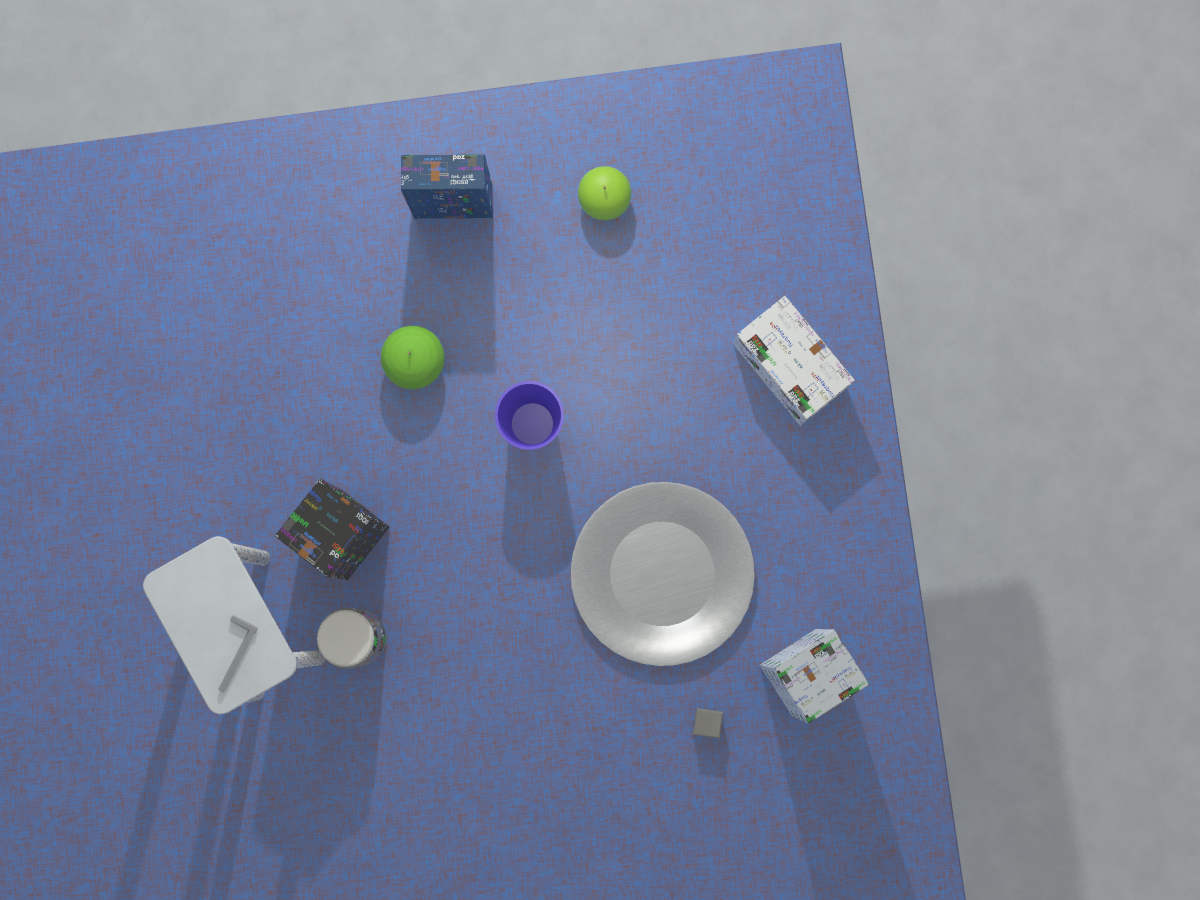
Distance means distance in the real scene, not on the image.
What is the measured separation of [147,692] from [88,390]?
0.355 m

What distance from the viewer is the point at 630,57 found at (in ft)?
11.121

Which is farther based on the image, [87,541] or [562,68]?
[562,68]

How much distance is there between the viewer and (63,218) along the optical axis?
2446mm

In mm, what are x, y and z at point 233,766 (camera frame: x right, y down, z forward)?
(-418, 361, 2392)

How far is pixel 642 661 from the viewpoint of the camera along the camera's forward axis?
2387 mm

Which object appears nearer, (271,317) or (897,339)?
(271,317)

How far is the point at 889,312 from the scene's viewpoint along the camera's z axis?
11.004 feet

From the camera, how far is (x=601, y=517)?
2402 mm

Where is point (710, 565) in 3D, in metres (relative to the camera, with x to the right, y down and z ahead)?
(0.127, 0.132, 2.407)

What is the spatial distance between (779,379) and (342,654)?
57.1 cm

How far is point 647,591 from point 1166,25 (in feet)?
5.122

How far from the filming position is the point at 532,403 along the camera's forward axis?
95.39 inches

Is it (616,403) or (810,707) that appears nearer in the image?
(810,707)

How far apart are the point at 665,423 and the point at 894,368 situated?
1.007 metres

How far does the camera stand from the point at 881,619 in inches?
94.70

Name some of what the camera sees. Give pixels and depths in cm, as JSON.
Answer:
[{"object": "plate", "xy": [662, 573], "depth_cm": 240.6}, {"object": "cup", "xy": [529, 415], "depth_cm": 242.2}]

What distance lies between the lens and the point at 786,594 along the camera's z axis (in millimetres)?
2408
